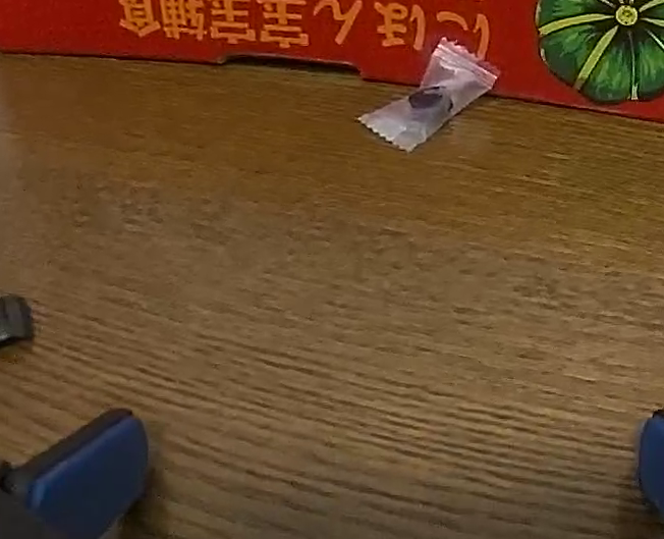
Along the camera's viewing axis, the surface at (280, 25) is 28.1 centimetres out.
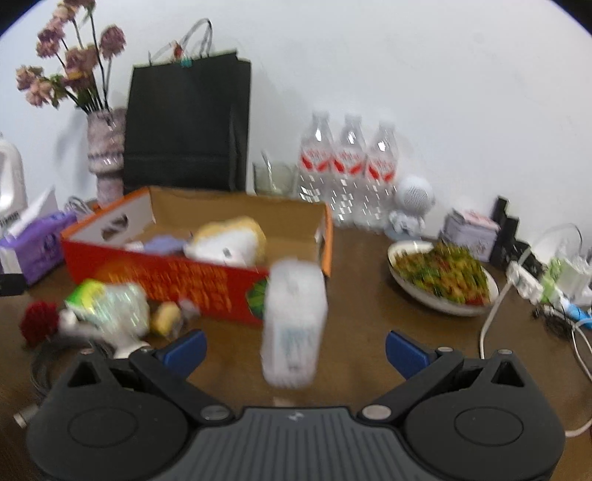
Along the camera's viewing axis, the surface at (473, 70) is 37.9 centimetres out.
